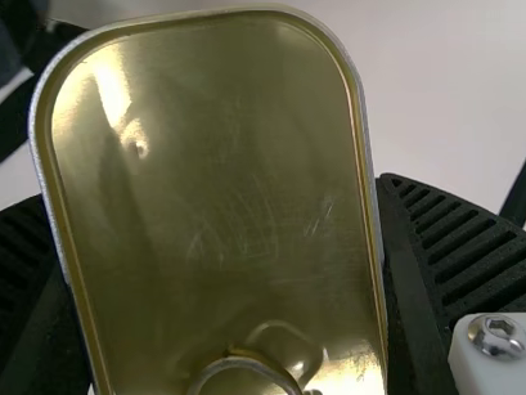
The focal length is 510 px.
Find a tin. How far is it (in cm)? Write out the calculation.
Position in the image: (193, 140)
Endpoints: (62, 264), (379, 227)
Apparent span = √((379 - 62)² + (264 - 227)²) = 319 px
Real span ≈ 5.4 cm
Distance = focal length · real span / apparent span = 510 · 5.4 / 319 = 8.6 cm
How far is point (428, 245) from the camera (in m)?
0.09
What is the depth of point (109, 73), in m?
0.08
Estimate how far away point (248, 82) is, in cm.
8.5
